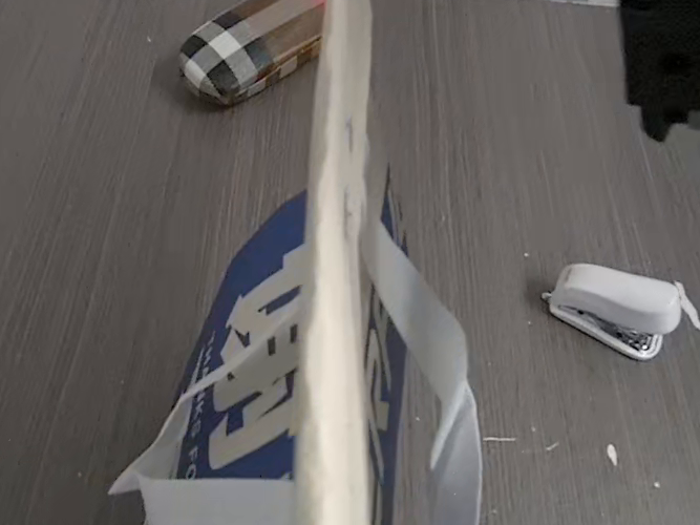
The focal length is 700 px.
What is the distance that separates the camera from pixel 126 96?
1.664 ft

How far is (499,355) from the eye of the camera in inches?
16.94

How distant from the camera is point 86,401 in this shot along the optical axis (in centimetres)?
36.2

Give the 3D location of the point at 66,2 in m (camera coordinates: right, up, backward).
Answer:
(-0.241, 0.208, -0.565)

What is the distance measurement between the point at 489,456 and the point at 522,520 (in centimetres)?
3.2

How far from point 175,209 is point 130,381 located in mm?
122

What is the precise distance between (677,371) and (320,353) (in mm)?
400

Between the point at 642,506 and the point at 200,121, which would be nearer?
the point at 642,506

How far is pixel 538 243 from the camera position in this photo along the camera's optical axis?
0.485 m

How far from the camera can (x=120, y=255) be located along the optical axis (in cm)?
42.2

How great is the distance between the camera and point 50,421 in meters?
0.352

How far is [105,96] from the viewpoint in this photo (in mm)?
504

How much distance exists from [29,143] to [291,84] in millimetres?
198

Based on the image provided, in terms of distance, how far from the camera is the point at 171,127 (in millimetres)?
494

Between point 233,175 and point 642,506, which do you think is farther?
point 233,175

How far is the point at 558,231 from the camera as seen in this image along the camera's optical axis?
493 mm

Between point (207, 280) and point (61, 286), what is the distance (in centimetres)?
9.0

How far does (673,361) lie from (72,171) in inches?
14.92

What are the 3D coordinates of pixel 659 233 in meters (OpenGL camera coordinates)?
(0.184, 0.016, -0.506)

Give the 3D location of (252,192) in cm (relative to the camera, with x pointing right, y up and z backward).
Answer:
(-6.8, 4.4, -47.0)
